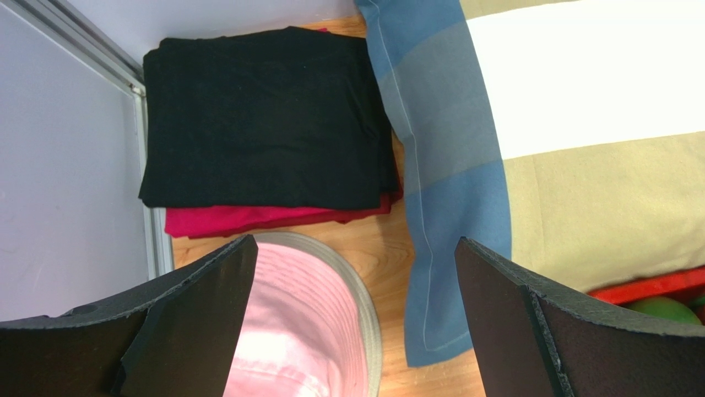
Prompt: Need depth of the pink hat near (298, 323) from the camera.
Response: 29.6cm

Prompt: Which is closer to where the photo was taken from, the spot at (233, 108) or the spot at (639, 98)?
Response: The spot at (639, 98)

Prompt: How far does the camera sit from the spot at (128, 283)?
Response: 43.0cm

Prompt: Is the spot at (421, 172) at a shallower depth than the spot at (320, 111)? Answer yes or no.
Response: Yes

